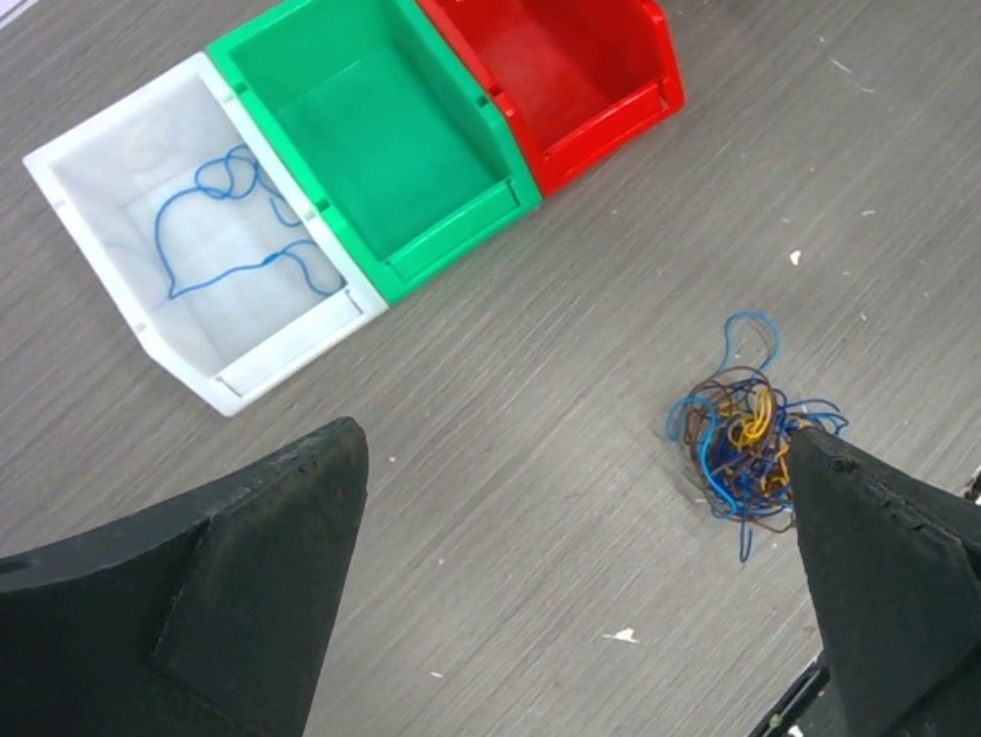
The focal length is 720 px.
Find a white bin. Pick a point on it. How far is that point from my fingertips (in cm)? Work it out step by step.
Where the fingertips would meet: pixel (574, 430), depth ≈ 14.9 cm
White bin: pixel (233, 332), depth ≈ 47.3 cm
Ahead = object depth − fingertip depth = 47.3 − 14.9 = 32.4 cm
Right of the fingertips ≈ -23.2 cm
Down from the fingertips ≈ -2.6 cm
Total distance = √(ahead² + right² + down²) = √(32.4² + (-23.2)² + (-2.6)²) = 39.9 cm
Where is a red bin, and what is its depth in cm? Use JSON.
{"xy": [554, 30], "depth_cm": 52.0}
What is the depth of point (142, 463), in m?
0.459
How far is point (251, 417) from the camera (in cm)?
46.8
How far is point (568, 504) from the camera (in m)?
0.469
